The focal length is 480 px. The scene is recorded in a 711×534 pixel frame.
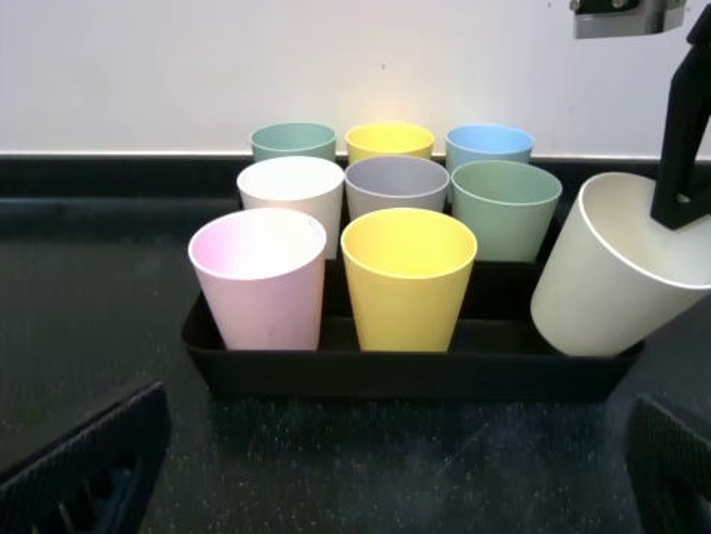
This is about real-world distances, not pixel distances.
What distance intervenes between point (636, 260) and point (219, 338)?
0.25 m

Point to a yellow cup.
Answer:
(409, 275)

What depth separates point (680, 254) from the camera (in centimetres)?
23.8

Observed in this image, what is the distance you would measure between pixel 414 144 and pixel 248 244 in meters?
0.21

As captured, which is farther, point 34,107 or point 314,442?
point 34,107

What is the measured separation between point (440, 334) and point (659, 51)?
0.36 metres

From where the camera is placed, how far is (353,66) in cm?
43.6

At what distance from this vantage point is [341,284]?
12.76 inches

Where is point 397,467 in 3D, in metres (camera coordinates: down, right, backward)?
(0.104, 0.022, -0.247)

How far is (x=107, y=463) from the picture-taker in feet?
0.28

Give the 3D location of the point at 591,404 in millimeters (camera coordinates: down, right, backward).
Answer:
(81, 140, -277)

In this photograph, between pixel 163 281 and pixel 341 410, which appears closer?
pixel 341 410

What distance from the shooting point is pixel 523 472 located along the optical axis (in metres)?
0.24

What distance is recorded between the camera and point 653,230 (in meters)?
0.25

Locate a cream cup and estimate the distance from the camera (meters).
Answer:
(625, 275), 0.209 meters

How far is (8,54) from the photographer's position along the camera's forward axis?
443 millimetres

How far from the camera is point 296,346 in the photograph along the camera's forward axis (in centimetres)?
28.3

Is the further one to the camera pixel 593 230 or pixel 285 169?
pixel 285 169

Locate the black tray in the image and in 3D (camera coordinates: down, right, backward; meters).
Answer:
(412, 376), at (0.060, 0.032, -0.264)

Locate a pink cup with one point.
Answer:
(259, 275)

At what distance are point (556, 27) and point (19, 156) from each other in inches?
20.61
